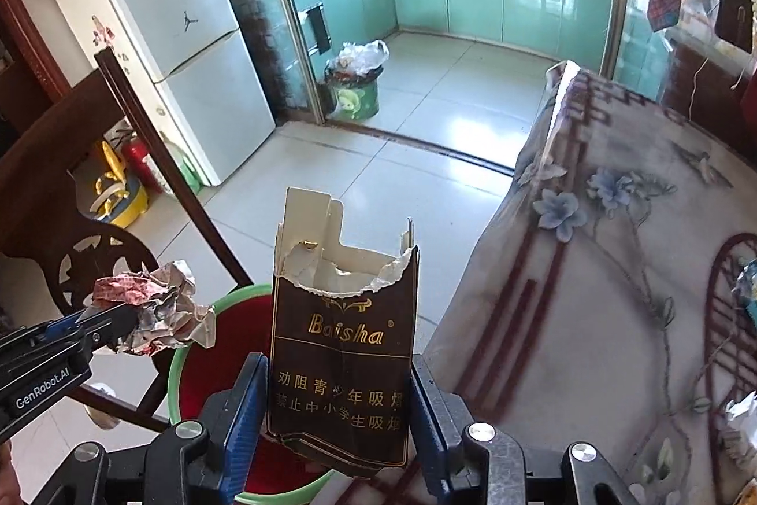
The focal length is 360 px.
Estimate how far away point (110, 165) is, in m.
1.470
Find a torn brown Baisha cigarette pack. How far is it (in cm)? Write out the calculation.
Location: (344, 306)
Opposite edges: (273, 329), (413, 337)
Size in the image = √((413 − 273)² + (337 − 329)²) = 140 px
True size ≈ 4.3 cm
Distance from the camera = focal length × true size / size in the image = 360 × 4.3 / 140 = 11.1 cm
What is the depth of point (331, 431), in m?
0.104
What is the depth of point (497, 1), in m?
1.695
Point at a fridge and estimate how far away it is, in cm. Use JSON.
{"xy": [164, 39], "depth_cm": 102.4}
